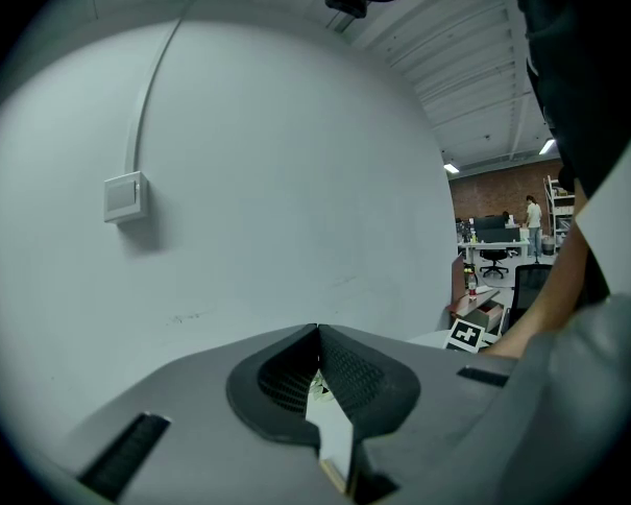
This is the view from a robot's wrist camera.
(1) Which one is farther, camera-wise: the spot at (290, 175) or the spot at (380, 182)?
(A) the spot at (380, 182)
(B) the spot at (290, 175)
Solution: (A) the spot at (380, 182)
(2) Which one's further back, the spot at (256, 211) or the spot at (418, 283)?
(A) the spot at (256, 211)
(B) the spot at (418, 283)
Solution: (B) the spot at (418, 283)
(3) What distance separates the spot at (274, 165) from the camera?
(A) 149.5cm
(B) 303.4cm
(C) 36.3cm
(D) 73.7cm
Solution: (C) 36.3cm
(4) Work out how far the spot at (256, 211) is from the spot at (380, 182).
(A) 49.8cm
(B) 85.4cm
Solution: (A) 49.8cm
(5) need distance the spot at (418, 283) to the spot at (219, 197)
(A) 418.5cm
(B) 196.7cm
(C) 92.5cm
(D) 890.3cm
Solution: (C) 92.5cm
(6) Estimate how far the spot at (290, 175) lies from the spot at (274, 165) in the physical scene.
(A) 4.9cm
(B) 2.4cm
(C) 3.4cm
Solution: (A) 4.9cm
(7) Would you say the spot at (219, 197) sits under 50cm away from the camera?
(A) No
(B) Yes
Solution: (B) Yes
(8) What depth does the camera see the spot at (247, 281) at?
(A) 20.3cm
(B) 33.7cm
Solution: (B) 33.7cm
